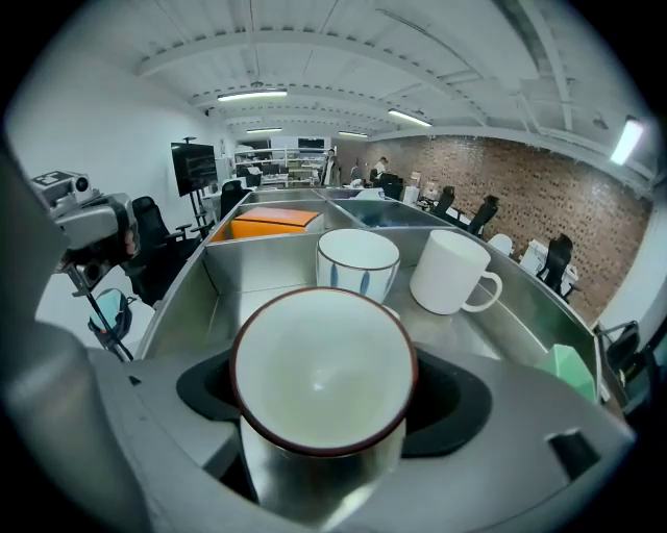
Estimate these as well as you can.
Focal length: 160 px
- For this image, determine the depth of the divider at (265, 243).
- Roughly 18.1 centimetres.
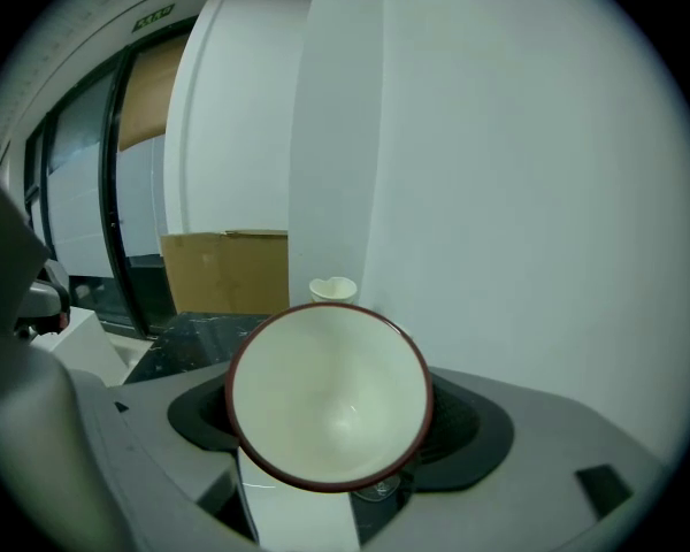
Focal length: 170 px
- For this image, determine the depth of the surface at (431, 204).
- Roughly 22.2 centimetres.
